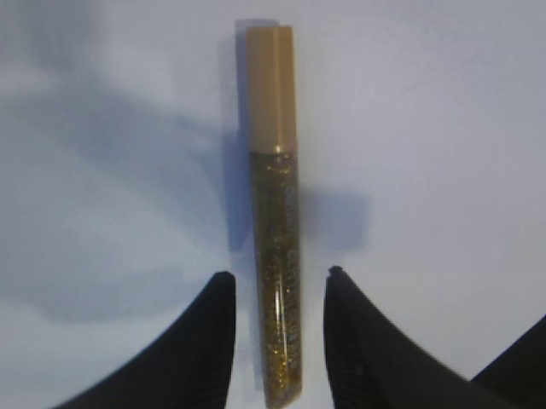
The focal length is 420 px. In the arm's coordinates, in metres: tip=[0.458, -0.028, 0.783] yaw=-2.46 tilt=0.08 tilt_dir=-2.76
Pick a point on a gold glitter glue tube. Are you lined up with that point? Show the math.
Gold glitter glue tube: at (273, 196)
Where the gripper would land: (278, 278)
Offset right in the image ~ -0.001 m
Offset up in the image ~ 0.028 m
Image right, in the arm's axes = (cos(yaw), sin(yaw)) = (cos(-2.46), sin(-2.46)) = (-0.777, -0.630)
Image up, in the arm's axes = (-sin(yaw), cos(yaw)) = (0.630, -0.777)
Move = offset right * image right + offset up * image up = -0.001 * (-0.777, -0.630) + 0.028 * (0.630, -0.777) = (0.018, -0.021) m
New position = tip + move = (0.458, -0.028) + (0.018, -0.021) = (0.476, -0.049) m
Length of the move = sqrt(0.018**2 + (-0.021)**2) = 0.028 m
Lined up (within 0.02 m)? 0.028 >= 0.02, so no
